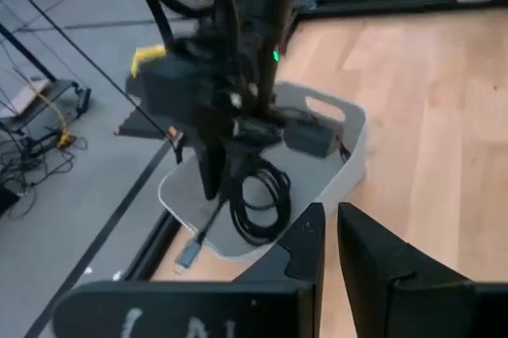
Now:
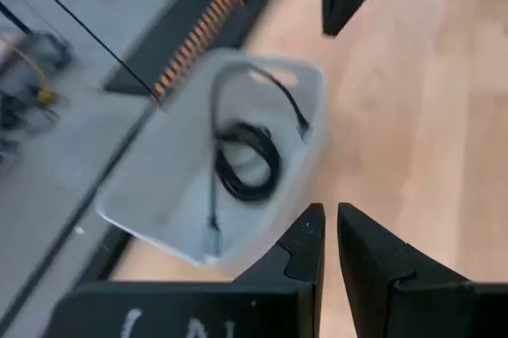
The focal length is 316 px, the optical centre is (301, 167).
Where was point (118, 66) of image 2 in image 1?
[134, 112]
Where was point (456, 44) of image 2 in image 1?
[449, 97]
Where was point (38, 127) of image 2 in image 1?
[56, 168]
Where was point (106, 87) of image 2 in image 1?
[123, 132]
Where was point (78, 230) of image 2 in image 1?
[87, 271]
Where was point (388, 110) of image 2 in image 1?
[388, 159]
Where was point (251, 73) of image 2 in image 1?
hidden
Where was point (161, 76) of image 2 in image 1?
hidden
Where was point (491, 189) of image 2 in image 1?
[487, 235]
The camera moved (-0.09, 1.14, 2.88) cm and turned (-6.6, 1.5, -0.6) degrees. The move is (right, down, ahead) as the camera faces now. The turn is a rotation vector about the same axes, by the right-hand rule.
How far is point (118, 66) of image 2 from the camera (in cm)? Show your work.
In image 1: (134, 112)
Lens distortion: small
Without the rotation = (134, 112) rotated by (6.6, -1.5, 0.6) degrees = (119, 71)
Parallax in y = 71 − 66 = 5 px, too small to triangulate
Depth ≈ 210.2 cm
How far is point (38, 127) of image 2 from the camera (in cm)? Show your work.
In image 1: (56, 168)
Lens distortion: small
Without the rotation = (56, 168) rotated by (6.6, -1.5, 0.6) degrees = (41, 128)
Parallax in x = 41 − 38 = 3 px, too small to triangulate
Depth ≈ 194.4 cm
